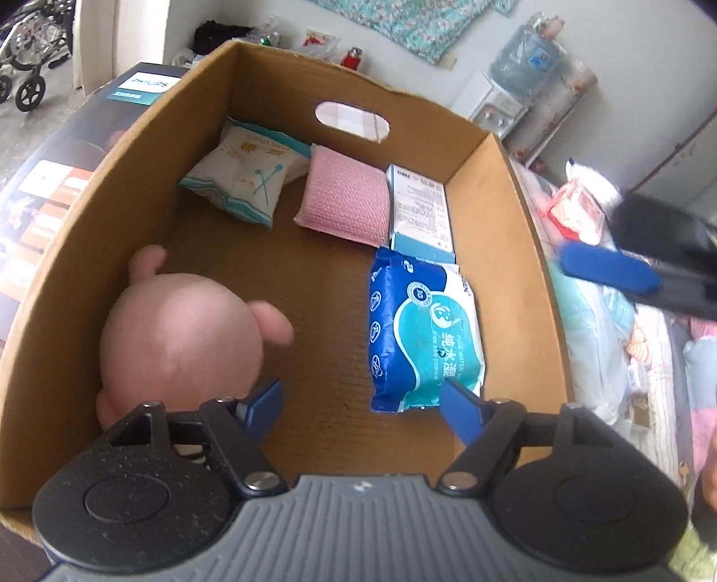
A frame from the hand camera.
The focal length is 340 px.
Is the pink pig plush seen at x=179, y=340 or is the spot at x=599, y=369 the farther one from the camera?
the spot at x=599, y=369
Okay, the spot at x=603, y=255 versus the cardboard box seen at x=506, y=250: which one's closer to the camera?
the spot at x=603, y=255
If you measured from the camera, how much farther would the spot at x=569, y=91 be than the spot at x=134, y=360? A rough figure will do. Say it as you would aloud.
forty-six inches
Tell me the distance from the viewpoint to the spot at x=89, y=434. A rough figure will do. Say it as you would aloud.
five inches
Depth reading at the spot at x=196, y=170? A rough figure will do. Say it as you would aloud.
nine inches
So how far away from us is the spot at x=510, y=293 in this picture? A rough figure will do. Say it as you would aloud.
ten inches
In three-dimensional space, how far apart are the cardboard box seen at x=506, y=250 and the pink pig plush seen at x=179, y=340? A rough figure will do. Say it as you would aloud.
ten inches
